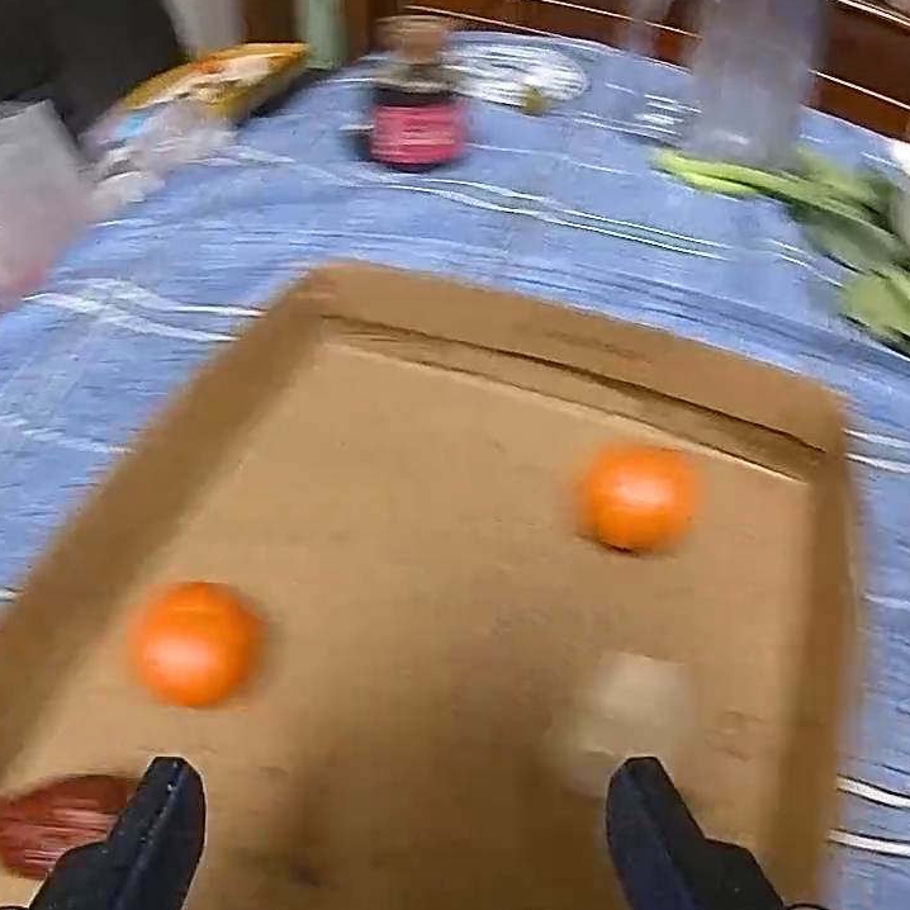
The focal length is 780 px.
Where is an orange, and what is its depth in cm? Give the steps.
Location: (195, 635)
Opposite edges: (181, 705), (206, 583)
Size in the image = √((206 - 181)² + (705 - 583)²) = 125 px
Real size ≈ 3.2 cm
Depth = focal length · real size / size in the image = 780 · 3.2 / 125 = 20.0 cm
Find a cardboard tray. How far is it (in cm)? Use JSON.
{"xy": [379, 459], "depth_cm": 26.3}
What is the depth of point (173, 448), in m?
0.235
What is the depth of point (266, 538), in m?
0.243
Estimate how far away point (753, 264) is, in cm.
34.5
